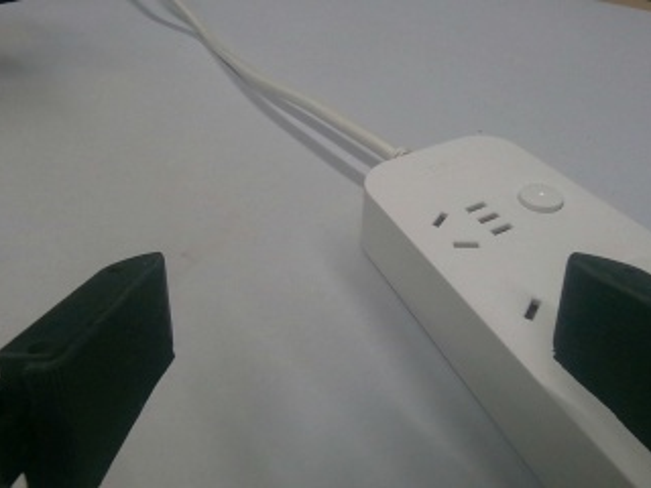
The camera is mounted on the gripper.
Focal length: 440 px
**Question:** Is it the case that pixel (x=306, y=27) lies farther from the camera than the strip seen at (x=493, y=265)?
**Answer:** yes

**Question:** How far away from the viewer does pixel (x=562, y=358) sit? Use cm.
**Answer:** I'd say 10.1 cm.

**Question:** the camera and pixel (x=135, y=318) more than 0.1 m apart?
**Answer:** no

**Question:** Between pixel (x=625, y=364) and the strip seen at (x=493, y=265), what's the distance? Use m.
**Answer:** Around 0.054 m.

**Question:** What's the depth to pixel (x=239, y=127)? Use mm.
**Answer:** Close to 255 mm.

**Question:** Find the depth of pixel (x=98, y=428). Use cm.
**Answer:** Roughly 6.4 cm from the viewpoint.

